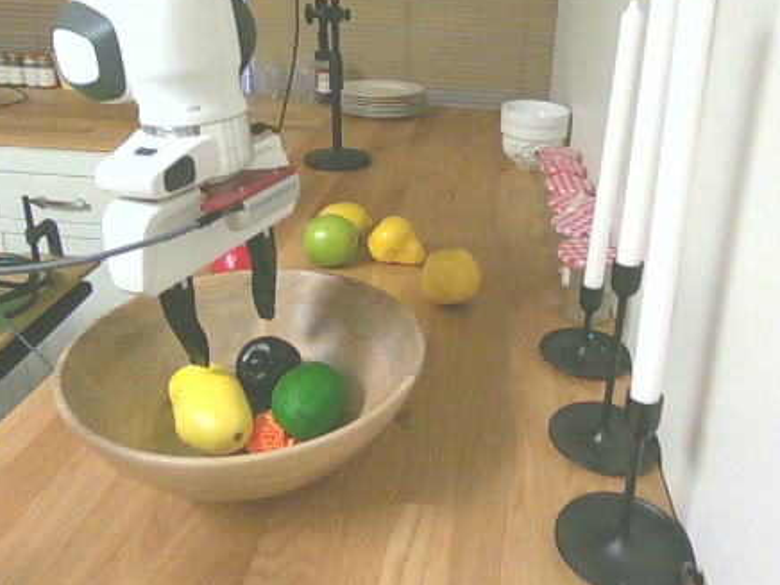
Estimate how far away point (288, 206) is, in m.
0.684
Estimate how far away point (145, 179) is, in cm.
51.5
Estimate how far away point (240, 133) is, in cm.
57.4
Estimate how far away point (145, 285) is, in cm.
53.7
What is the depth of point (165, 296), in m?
0.588
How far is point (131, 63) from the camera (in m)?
0.540
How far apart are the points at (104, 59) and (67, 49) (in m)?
0.049
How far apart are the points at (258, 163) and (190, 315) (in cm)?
14.5
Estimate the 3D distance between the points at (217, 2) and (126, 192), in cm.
16.0
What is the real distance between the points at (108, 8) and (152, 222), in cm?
17.3
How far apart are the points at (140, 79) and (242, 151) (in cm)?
9.4
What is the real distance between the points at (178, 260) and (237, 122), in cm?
12.1
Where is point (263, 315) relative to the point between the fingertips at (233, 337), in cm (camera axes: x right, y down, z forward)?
2.1, -1.5, 3.1
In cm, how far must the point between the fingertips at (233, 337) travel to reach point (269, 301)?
4.7
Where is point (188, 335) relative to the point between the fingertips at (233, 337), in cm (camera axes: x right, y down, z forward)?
-2.1, -1.4, -5.8
